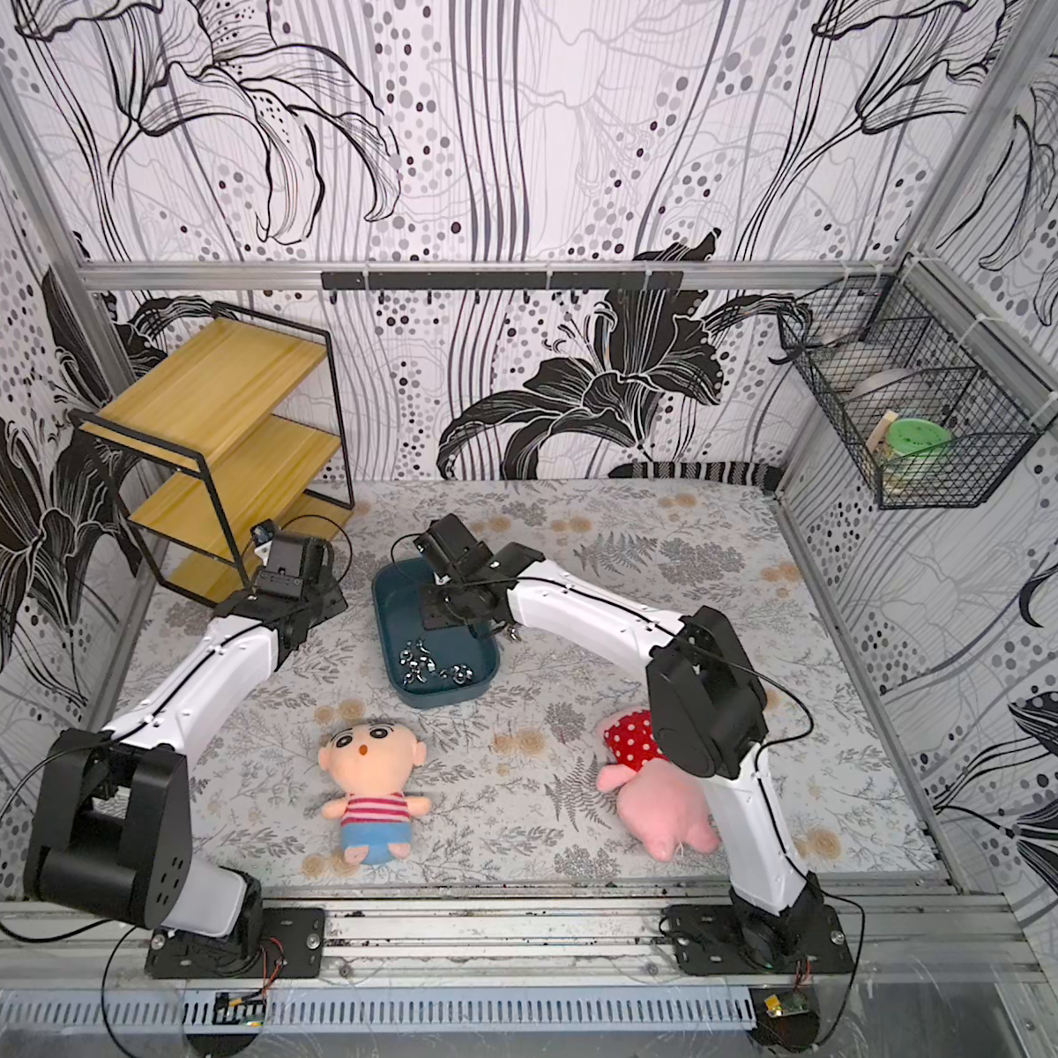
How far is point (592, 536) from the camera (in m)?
1.155
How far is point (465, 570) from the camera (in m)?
0.745
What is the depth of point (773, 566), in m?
1.112
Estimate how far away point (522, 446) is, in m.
1.225
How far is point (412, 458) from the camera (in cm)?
123.5
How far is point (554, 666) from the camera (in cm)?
99.1
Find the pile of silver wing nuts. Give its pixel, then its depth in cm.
(417, 666), 97.9 cm
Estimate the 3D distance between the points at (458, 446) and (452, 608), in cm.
48.3
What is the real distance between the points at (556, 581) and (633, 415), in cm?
61.8
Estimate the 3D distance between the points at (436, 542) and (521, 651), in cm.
32.6
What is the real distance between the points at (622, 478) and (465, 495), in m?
0.307
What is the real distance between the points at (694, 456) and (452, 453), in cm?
46.3
